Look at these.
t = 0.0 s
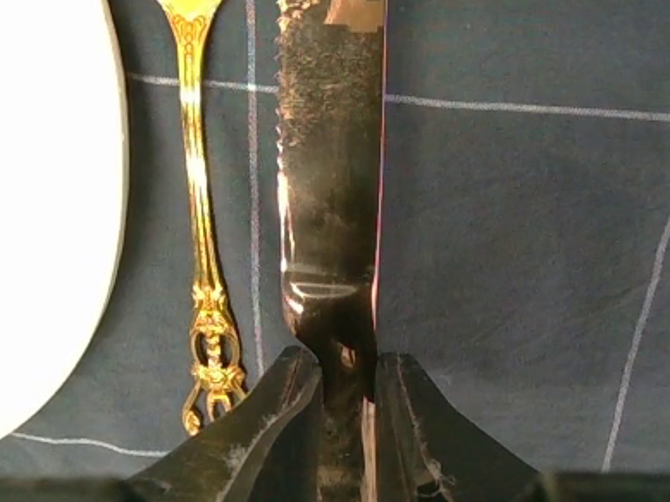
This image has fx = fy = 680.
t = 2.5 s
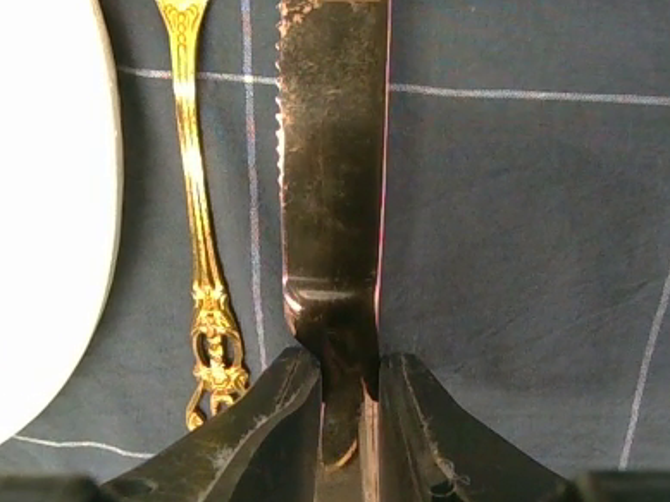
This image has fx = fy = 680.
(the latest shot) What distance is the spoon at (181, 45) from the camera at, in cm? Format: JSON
{"answer_cm": 13.3}
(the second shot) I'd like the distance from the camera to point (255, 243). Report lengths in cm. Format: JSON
{"answer_cm": 14.9}
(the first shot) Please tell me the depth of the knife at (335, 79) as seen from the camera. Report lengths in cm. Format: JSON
{"answer_cm": 12.5}
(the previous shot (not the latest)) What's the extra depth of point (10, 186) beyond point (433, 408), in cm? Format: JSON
{"answer_cm": 4.8}
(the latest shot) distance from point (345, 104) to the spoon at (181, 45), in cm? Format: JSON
{"answer_cm": 3.8}
